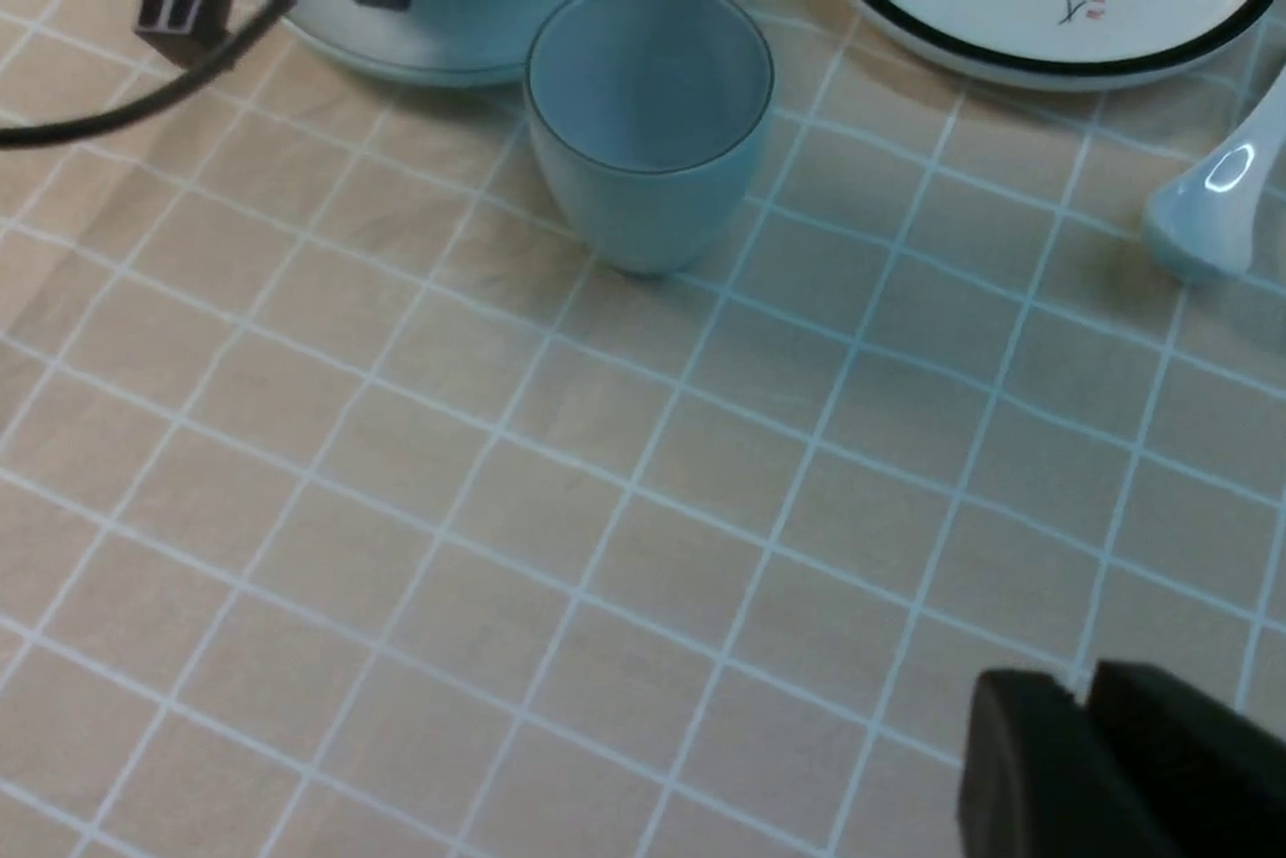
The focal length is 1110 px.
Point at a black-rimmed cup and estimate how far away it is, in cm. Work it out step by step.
Location: (647, 69)
Endpoints: (531, 137), (765, 137)
Apparent size = 765 − 531 = 234 px
True size ≈ 6.7 cm
Distance from the camera = focal length × true size ÷ apparent size = 1110 × 6.7 ÷ 234 = 31.8 cm
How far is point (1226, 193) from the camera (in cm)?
38.6
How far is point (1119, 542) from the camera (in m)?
0.349
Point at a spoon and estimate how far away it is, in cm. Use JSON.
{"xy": [1201, 209], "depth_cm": 38.3}
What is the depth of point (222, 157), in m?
0.402
